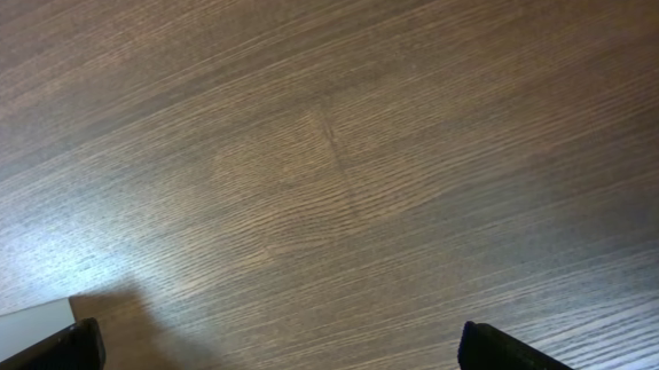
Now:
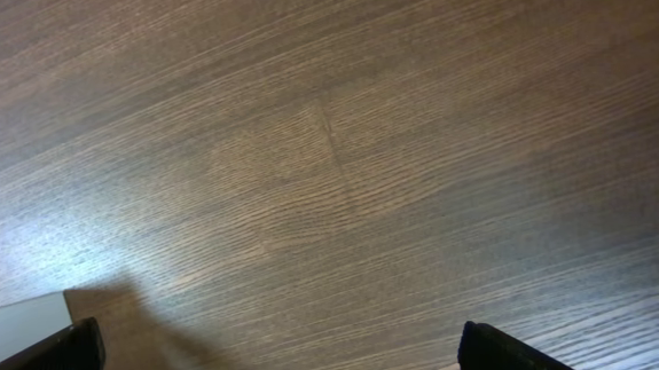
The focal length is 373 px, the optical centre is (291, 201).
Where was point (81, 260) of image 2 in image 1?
[87, 266]
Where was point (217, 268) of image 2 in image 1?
[221, 274]
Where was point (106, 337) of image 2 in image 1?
[111, 343]
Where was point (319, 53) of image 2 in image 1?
[320, 59]
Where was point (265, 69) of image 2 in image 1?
[267, 75]
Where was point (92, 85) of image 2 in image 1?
[96, 93]
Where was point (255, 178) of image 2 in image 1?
[258, 183]
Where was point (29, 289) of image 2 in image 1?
[35, 296]
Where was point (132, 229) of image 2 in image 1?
[137, 235]
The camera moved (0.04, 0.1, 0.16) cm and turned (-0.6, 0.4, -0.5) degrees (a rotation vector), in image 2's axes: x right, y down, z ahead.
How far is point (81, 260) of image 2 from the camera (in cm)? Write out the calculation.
Match in image 1: (87, 266)
Lens distortion: small
Corrected for the turn = (87, 266) rotated by (0.6, -0.4, 0.5) degrees = (83, 260)
Parallax in x = 83 - 81 = 2 px, too small to triangulate
Estimated depth ≈ 30.6 cm
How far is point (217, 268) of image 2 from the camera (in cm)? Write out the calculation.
Match in image 1: (221, 274)
Lens distortion: small
Corrected for the turn = (221, 274) rotated by (0.6, -0.4, 0.5) degrees = (218, 269)
Parallax in x = 218 - 217 = 1 px, too small to triangulate
Estimated depth ≈ 29.2 cm
